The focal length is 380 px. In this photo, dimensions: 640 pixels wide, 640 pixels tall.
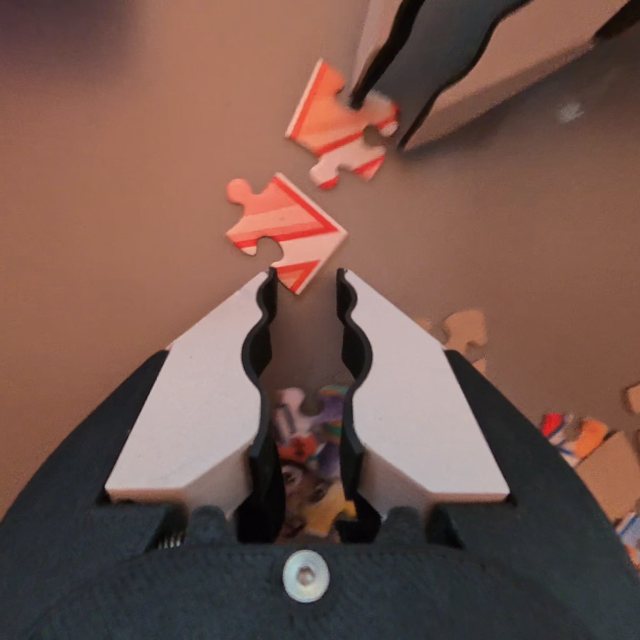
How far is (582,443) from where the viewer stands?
0.610ft

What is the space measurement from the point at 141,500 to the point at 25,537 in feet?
0.054

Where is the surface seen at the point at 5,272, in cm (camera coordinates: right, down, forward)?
(-11.8, -1.8, 13.6)

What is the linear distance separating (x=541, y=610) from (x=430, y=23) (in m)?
0.193

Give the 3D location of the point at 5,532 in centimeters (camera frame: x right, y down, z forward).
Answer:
(-4.8, 3.2, 5.7)

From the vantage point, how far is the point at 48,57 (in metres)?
0.133

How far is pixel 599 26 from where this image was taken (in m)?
0.100

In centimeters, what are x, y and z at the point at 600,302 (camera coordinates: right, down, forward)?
(13.1, -0.9, 18.2)

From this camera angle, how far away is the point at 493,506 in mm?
63

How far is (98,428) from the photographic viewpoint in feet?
0.239

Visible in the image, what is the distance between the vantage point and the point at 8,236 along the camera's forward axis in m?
0.136

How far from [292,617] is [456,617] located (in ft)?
0.065

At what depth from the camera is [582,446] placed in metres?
0.186

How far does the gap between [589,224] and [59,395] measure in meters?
0.239

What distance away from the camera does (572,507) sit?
0.063 metres

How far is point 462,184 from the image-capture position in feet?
0.541
